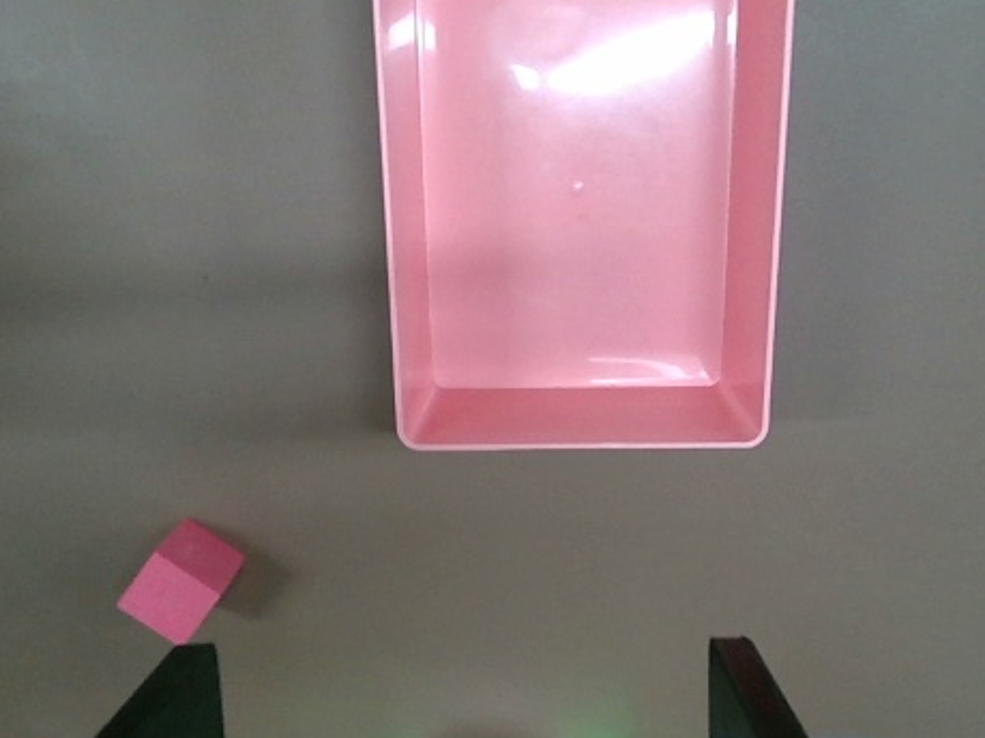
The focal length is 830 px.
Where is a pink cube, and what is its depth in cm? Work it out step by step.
Pixel: (183, 580)
Endpoints: (151, 559), (214, 604)
Size in the image = sqrt((214 - 151)**2 + (604 - 559)**2) = 77 px
Real size ~ 5.8 cm
Distance = focal length * real size / size in the image = 830 * 5.8 / 77 = 62.5 cm
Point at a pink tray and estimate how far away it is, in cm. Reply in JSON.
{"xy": [584, 67], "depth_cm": 57.4}
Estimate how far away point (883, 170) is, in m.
0.584
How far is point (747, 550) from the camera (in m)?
0.667
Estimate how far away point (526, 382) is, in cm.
63.7
